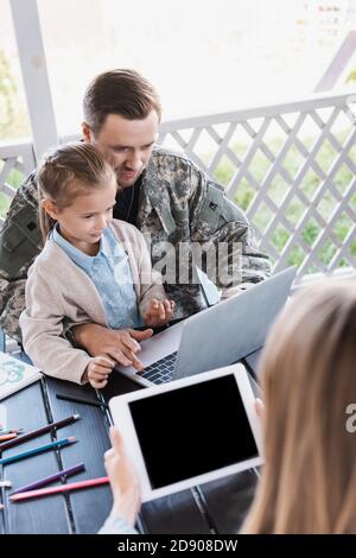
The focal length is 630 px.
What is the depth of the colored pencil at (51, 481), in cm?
93.5
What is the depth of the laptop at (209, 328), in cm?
109.3
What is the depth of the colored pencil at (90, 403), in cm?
110.2
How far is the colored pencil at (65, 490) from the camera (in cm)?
91.4
